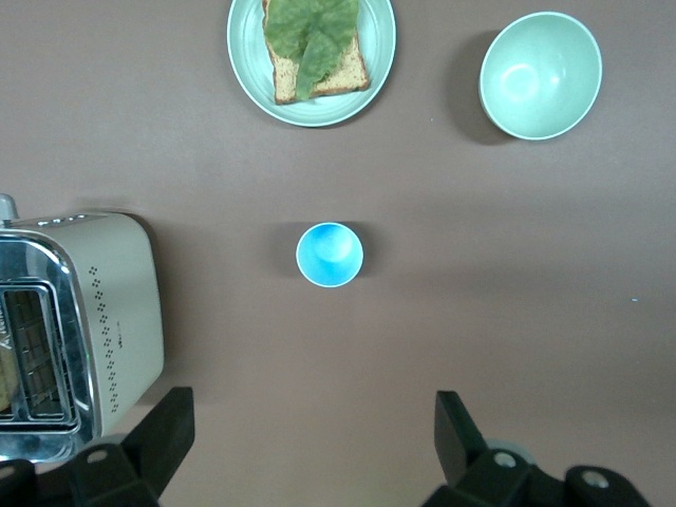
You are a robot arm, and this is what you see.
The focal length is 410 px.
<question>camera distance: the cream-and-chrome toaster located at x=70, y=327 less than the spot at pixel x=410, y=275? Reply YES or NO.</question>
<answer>YES.</answer>
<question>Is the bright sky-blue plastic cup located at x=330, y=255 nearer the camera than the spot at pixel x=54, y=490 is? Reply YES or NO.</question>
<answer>NO.</answer>
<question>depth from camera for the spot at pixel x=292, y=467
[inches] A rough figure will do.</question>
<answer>25 inches.</answer>
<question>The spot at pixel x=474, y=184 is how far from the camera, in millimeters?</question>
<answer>537 millimeters.</answer>
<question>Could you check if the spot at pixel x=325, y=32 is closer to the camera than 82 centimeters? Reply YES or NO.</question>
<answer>YES.</answer>
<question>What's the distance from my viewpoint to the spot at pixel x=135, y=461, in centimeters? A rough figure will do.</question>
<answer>11 centimeters.</answer>
